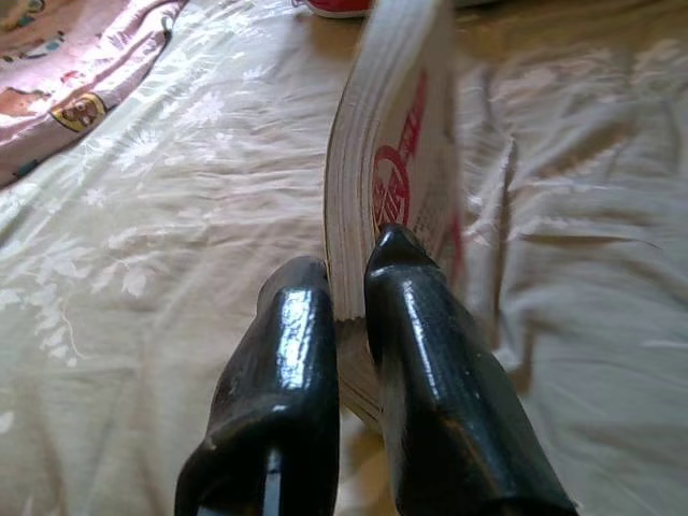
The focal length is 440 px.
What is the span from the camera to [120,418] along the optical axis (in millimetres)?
311

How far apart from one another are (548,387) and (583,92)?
0.32 meters

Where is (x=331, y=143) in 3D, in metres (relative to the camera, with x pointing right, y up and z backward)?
(-0.002, 0.024, -0.093)

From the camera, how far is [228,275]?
378 millimetres

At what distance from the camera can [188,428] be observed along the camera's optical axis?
291 mm

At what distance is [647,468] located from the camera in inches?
8.30

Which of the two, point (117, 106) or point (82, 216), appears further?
point (117, 106)

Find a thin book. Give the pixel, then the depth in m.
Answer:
(392, 161), 0.108 m

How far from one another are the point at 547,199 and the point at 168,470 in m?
0.34

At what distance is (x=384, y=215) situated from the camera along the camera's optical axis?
0.328 feet

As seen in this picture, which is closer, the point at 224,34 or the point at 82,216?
the point at 82,216

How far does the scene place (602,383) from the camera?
24.2 cm

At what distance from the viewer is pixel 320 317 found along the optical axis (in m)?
0.07

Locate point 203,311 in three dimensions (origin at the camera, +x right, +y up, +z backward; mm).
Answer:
(-114, -47, -358)

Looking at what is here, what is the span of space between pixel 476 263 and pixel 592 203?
0.341ft

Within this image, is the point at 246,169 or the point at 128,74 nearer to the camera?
the point at 246,169

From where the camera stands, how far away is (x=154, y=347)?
1.136 feet

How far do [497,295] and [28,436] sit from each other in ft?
1.18
